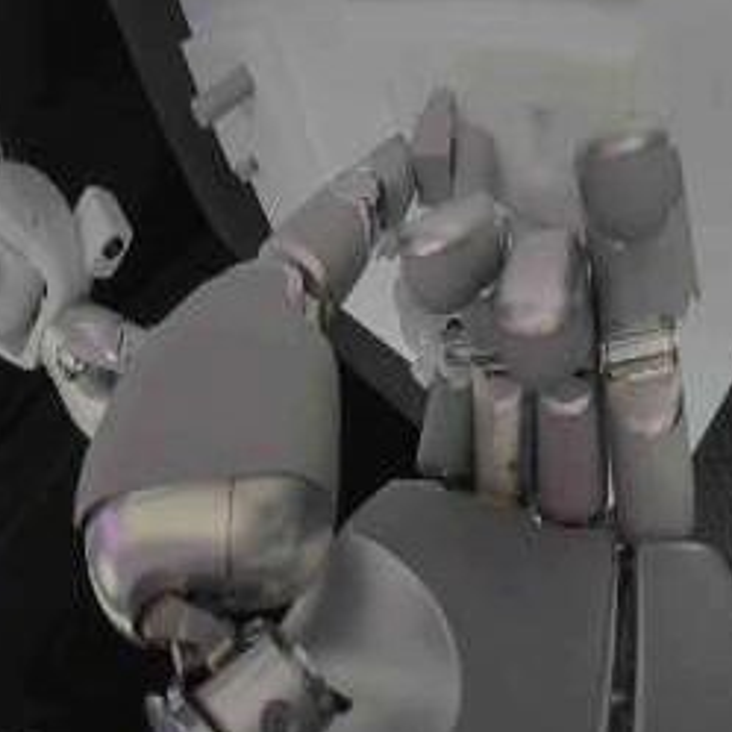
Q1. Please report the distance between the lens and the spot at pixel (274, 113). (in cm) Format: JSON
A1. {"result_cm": 20.4}

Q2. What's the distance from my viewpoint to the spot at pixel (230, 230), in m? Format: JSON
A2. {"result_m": 0.583}

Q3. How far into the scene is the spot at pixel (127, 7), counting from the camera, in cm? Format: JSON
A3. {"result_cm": 37.0}

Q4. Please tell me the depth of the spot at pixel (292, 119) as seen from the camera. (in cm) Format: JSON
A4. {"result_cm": 20.2}

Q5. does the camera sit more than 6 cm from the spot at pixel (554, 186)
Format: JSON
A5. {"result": true}

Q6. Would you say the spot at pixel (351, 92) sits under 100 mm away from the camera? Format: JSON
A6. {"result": false}

